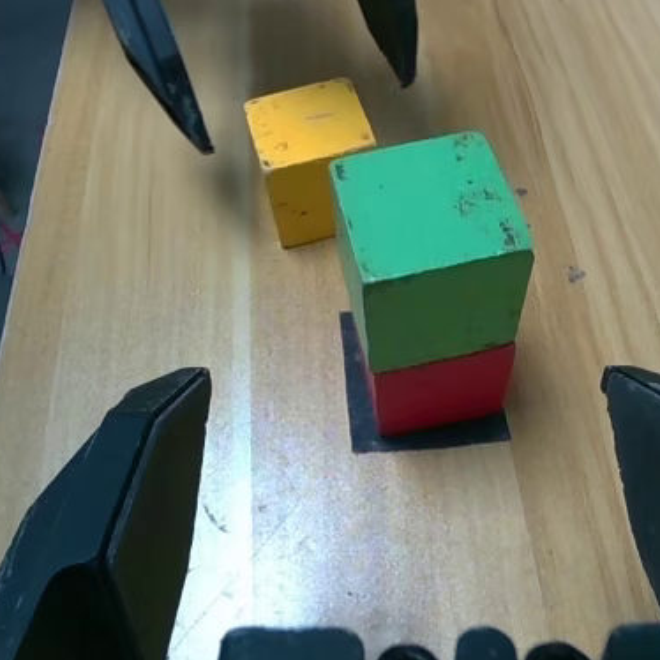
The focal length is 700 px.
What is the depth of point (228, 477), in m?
0.214
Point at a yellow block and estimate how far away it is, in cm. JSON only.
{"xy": [311, 126], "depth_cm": 24.0}
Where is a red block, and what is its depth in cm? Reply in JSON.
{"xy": [424, 396], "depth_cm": 19.9}
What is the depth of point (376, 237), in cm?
15.8
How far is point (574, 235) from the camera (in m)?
0.252
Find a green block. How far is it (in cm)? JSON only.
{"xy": [433, 232], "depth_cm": 15.8}
